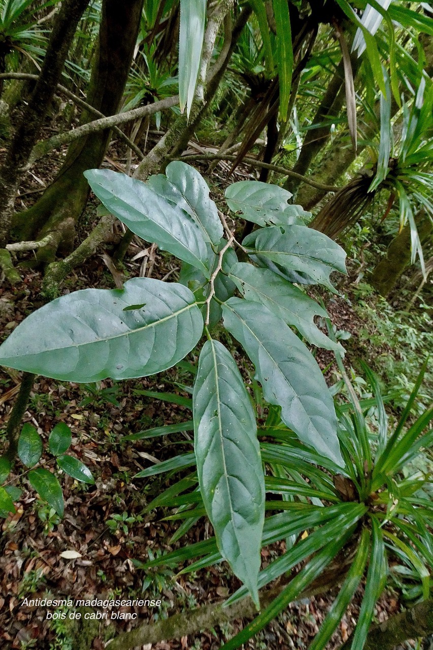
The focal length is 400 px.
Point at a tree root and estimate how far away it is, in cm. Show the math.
Pixel: (75, 257)
Opposite edges: (42, 292), (113, 218)
Size in the image = √((113 - 42)² + (292 - 218)²) = 103 px
True size ≈ 35.9 cm
Distance from the camera = focal length · true size / size in the image = 400 · 35.9 / 103 = 139.4 cm
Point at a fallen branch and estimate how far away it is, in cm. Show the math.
Pixel: (259, 165)
Opposite edges: (170, 158), (340, 188)
Size in the image = √((340 - 170)² + (188 - 158)²) = 173 px
True size ≈ 63.3 cm
Distance from the camera = focal length · true size / size in the image = 400 · 63.3 / 173 = 146.4 cm
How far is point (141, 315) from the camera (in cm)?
54.0
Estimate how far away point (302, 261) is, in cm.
67.7
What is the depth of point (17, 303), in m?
1.421
